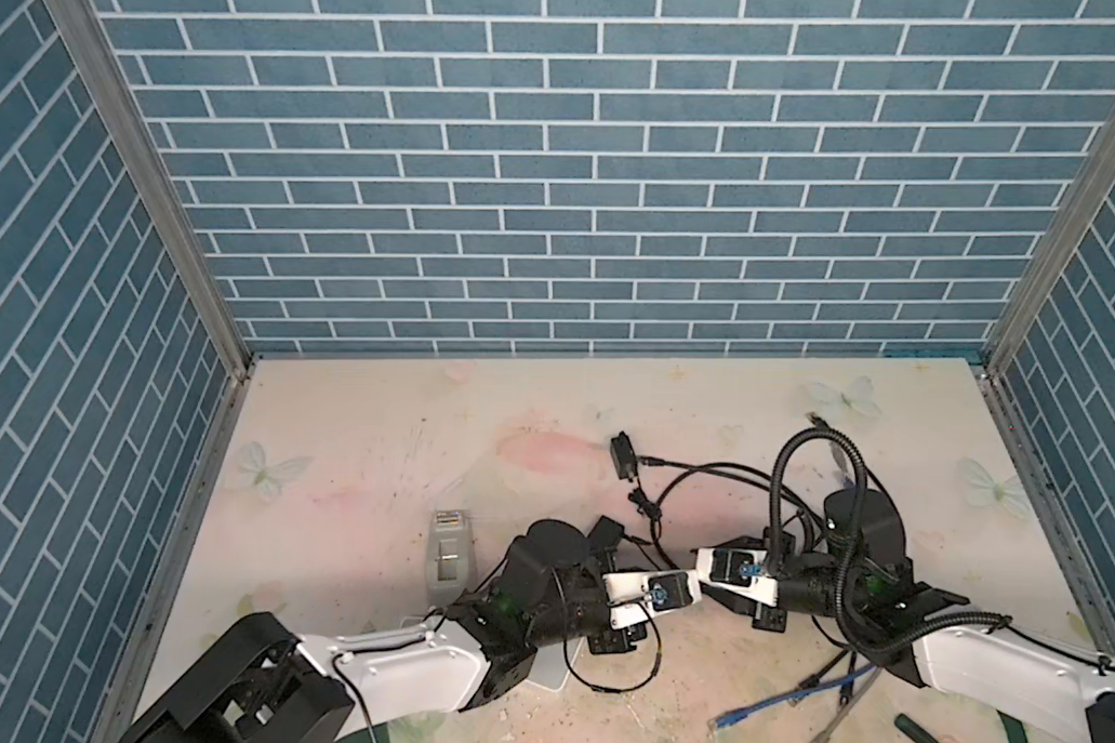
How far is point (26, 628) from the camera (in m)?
0.806
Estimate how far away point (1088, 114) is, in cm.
97.8
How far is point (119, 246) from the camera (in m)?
0.970
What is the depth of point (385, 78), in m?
0.937
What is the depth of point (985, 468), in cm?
112.0
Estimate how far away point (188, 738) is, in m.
0.468
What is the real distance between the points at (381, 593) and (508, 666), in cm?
37.5
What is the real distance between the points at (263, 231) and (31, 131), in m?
0.307
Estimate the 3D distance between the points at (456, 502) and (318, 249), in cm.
40.9
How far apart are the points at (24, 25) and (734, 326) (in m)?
0.941
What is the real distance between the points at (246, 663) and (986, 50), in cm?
97.9
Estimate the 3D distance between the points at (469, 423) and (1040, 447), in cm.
84.8
